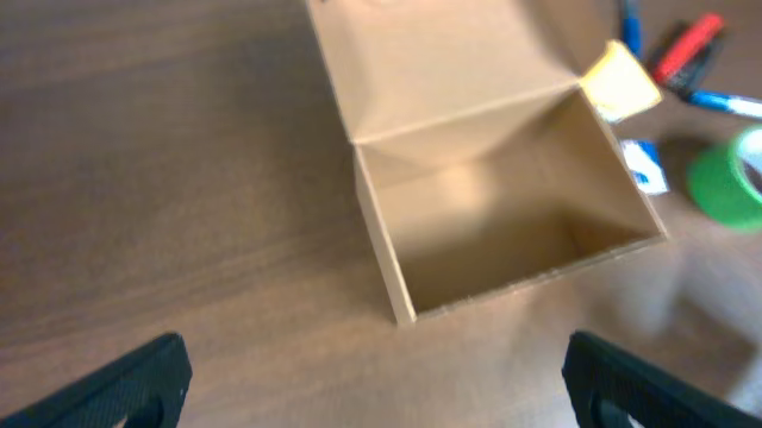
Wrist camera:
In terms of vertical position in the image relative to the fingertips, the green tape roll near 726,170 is further up.
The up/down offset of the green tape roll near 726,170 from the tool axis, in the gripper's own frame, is 4.7 centimeters down.
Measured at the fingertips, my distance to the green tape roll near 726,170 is 41.8 centimeters.
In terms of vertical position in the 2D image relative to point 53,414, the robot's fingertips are further up.
